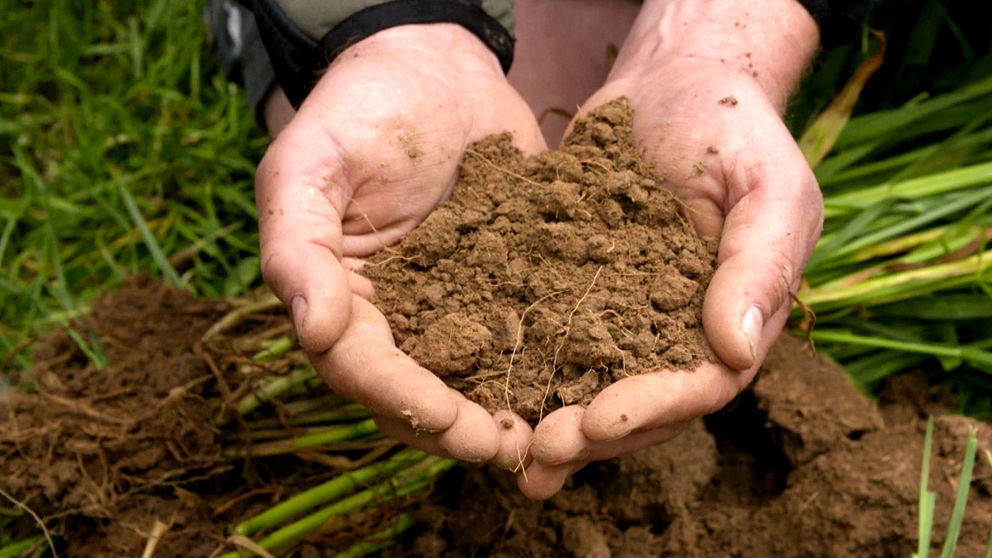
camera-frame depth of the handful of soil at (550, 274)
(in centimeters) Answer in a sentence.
The handful of soil at (550, 274) sits 42.6 cm from the camera.

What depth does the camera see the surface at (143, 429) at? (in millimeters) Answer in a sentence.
In camera coordinates, the surface at (143, 429) has a depth of 485 mm.

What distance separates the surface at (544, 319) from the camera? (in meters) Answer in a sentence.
The camera sees the surface at (544, 319) at a depth of 0.412 m.

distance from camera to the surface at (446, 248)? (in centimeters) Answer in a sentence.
The camera is separated from the surface at (446, 248) by 43.8 cm.

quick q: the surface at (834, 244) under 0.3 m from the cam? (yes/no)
no

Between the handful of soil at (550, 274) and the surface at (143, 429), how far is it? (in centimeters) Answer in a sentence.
The actual distance between the surface at (143, 429) and the handful of soil at (550, 274) is close to 17.6 cm.

